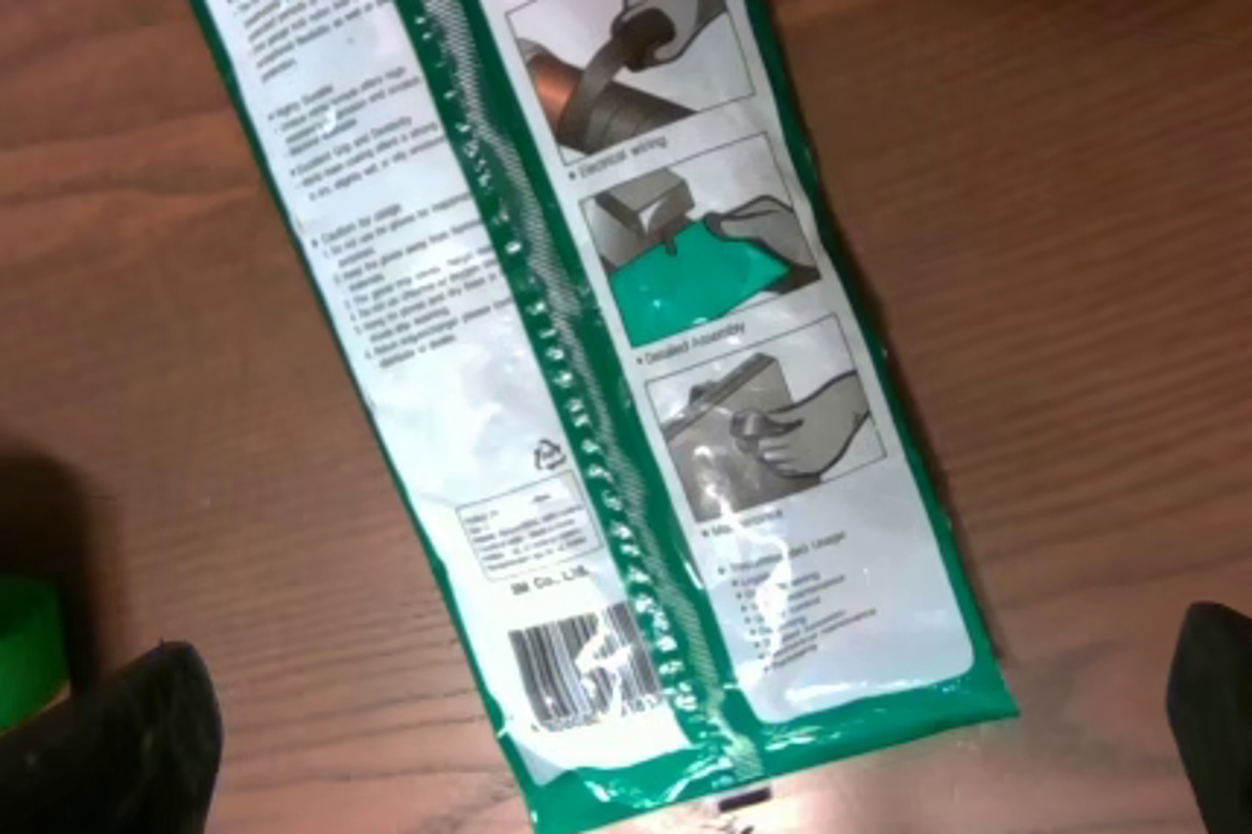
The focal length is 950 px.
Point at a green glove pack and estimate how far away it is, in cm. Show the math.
Location: (480, 1)
Edges: (349, 360), (819, 184)
Size in pixels = √((819 - 349)² + (360 - 184)²) = 502 px
Real size ≈ 12.9 cm
Distance = focal length × real size / size in pixels = 950 × 12.9 / 502 = 24.4 cm
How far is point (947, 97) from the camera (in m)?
0.24
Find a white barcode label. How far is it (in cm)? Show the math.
Location: (582, 657)
Edges: (525, 685), (646, 652)
Size in pixels = √((646 - 525)² + (685 - 652)²) = 125 px
Real size ≈ 3.5 cm
Distance = focal length × real size / size in pixels = 950 × 3.5 / 125 = 26.6 cm
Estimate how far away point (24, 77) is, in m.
0.26
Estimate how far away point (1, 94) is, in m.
0.26
